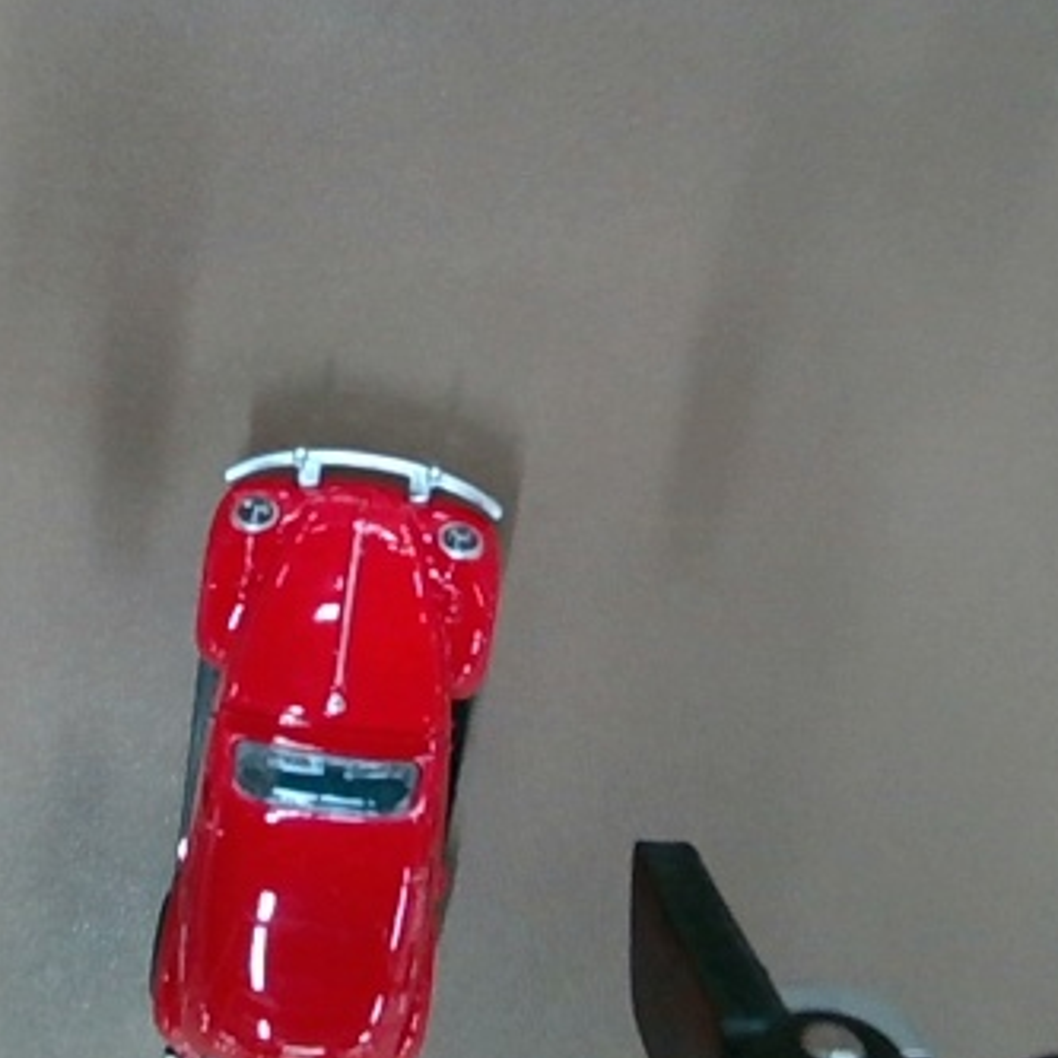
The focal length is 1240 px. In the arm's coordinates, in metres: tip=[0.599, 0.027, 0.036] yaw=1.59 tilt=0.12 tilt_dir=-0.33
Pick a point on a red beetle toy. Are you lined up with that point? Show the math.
Red beetle toy: pixel (322, 792)
Spot straight below the gripper: (285, 817)
Error right in the image ≈ 0.005 m
Error up in the image ≈ 0.003 m
Image right, in the arm's axes = (cos(yaw), sin(yaw)) = (cos(1.59), sin(1.59)) = (-0.019, 1.000)
Image up, in the arm's axes = (-sin(yaw), cos(yaw)) = (-1.000, -0.019)
Move = error right × image right + error up × image up = 0.005 × (-0.019, 1.000) + 0.003 × (-1.000, -0.019) = (-0.003, 0.005) m
New position = tip + move = (0.599, 0.027) + (-0.003, 0.005) = (0.596, 0.032) m
Distance to move = √((-0.003)² + 0.005²) = 0.006 m
Lined up (within 0.02 m)? 0.006 < 0.02, so yes
